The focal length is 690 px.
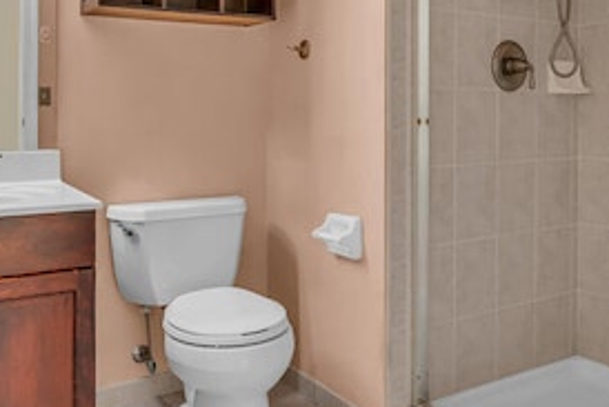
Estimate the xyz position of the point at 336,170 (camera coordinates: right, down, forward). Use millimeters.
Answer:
(115, -125, 2430)

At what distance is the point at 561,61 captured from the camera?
2.58 meters

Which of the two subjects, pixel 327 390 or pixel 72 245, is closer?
pixel 72 245

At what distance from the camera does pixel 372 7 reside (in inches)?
86.2

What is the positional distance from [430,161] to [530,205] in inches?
21.7

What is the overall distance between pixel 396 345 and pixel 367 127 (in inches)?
27.8

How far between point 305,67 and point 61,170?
931 millimetres

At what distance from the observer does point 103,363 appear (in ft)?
8.45

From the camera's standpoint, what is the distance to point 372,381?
7.77ft

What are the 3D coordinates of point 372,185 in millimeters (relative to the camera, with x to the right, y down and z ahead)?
(223, -66, 2272)

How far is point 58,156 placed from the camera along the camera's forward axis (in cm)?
237

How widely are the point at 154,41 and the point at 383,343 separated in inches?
52.3

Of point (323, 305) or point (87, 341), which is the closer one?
point (87, 341)

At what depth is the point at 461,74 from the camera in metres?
2.33

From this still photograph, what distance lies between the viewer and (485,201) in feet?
8.10

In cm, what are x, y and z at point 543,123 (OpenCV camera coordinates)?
(91, -31, 260)

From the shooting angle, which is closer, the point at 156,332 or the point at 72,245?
the point at 72,245

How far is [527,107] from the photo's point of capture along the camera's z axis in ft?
8.36

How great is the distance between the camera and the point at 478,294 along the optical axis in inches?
98.3

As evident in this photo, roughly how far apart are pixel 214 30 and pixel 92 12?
1.58 feet

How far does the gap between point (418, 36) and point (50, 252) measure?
129 centimetres
